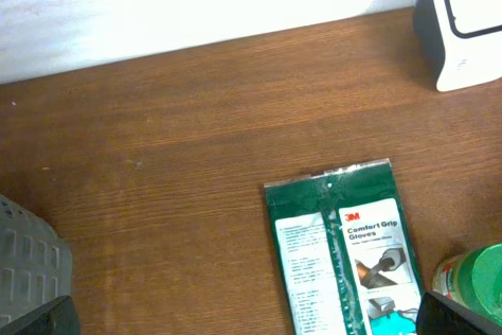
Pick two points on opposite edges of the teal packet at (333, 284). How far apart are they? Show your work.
Physical size ≈ 13.3 cm
Endpoints: (287, 294), (416, 267)
Size in pixels = √((416 − 287)² + (294 − 267)²) = 132 px
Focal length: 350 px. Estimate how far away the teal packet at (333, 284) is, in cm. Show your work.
Depth = focal length × physical size ÷ size in pixels = 350 × 13.3 ÷ 132 = 35.3 cm
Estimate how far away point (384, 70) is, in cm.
44.0
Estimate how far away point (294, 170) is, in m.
0.41
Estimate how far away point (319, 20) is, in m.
0.47
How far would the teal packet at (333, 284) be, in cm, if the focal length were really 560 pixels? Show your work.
Depth = focal length × physical size ÷ size in pixels = 560 × 13.3 ÷ 132 = 56.4 cm
